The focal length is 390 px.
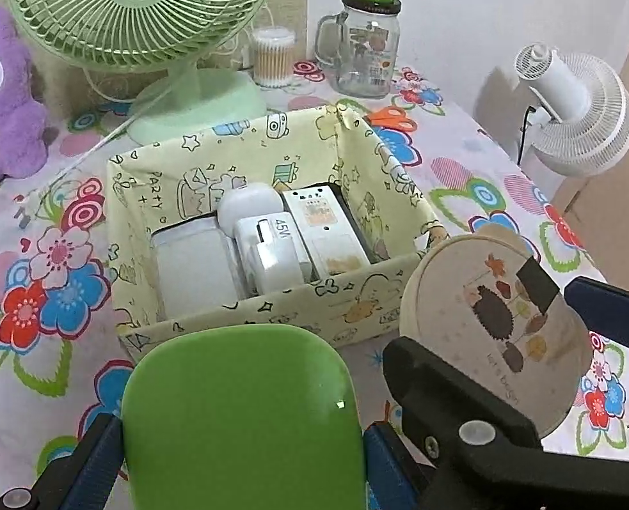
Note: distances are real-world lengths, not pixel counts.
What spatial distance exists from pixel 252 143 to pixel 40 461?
0.290 metres

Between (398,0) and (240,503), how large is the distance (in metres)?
0.521

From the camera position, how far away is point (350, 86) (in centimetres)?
48.6

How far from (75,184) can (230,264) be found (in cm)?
24.0

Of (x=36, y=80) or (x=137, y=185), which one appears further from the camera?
(x=36, y=80)

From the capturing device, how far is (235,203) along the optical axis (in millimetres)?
303

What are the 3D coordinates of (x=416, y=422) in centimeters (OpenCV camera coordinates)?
(2.4, 3.6, 8.0)

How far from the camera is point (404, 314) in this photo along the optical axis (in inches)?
4.54

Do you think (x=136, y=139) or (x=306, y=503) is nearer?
(x=306, y=503)

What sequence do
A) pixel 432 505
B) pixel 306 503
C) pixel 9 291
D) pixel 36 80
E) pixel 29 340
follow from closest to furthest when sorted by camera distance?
pixel 432 505 < pixel 306 503 < pixel 29 340 < pixel 9 291 < pixel 36 80

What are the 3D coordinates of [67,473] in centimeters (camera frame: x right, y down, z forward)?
(-5.4, 4.8, 6.4)

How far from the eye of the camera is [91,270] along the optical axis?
303 mm

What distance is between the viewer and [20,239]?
31.9 cm

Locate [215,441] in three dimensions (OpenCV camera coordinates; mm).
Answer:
(-26, 52, 98)

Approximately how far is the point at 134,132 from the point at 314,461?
1.411 ft

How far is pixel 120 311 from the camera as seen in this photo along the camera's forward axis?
182 millimetres

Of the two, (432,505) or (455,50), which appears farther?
(455,50)

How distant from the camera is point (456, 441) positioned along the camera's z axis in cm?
6.4

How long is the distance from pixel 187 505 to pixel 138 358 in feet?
0.387

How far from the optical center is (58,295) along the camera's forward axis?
286mm

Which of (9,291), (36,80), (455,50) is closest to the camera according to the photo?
(9,291)

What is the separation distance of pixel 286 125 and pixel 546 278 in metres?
0.219

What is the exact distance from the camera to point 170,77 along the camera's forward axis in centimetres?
39.7
